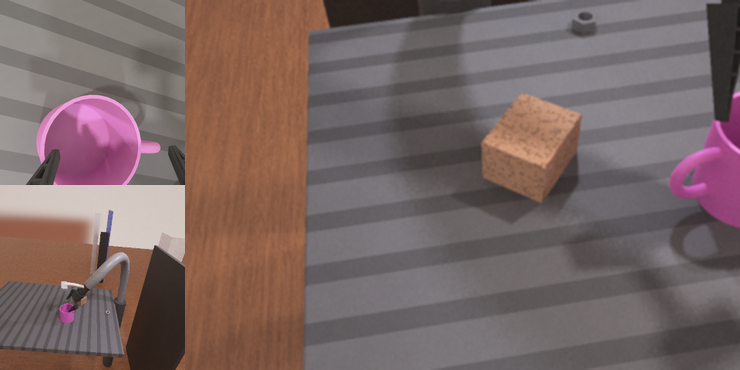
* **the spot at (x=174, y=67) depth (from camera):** 0.30 m
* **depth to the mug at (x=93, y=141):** 0.25 m
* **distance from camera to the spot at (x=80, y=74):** 0.26 m
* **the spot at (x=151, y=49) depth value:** 0.29 m
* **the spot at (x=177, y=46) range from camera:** 0.31 m
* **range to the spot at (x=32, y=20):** 0.25 m
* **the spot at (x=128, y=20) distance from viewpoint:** 0.29 m
